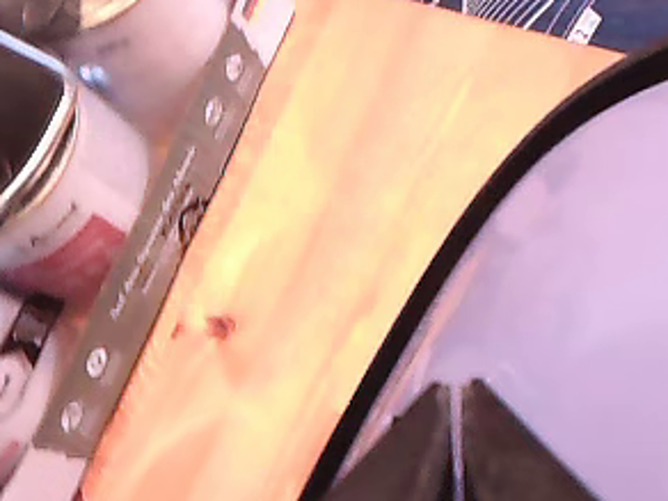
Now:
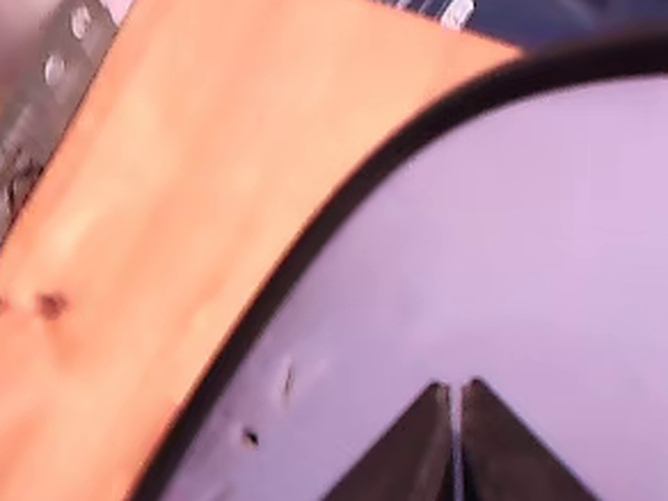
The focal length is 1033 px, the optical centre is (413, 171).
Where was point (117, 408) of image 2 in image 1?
[286, 420]
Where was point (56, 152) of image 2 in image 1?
[218, 186]
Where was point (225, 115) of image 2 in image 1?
[367, 142]
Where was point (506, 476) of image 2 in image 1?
on the gripper
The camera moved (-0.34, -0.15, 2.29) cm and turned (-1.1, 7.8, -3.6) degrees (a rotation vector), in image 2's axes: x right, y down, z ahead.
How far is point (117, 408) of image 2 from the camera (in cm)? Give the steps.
Same point in image 1: (286, 420)
Lens distortion: small
With the camera's turn undone = (286, 420) rotated by (1.1, -7.8, 3.6) degrees = (126, 393)
Disparity in y = 393 - 408 = -15 px
Pixels from centre = 393 - 171 = 222 px
Depth = (focal length × move down - pixels from centre × move ahead) / disparity = (1033 × (-0.15) - 222 × 2.29) / (-15) = (-154.95 - 508.38) / (-15) = -663.33 / (-15) = 44.2 cm
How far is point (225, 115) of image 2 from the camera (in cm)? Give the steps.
Same point in image 1: (367, 142)
Lens distortion: small
With the camera's turn undone = (367, 142) rotated by (1.1, -7.8, 3.6) degrees = (227, 114)
Disparity in x = 227 - 225 = 2 px, too small to triangulate
Depth by eye ≈ 49.8 cm
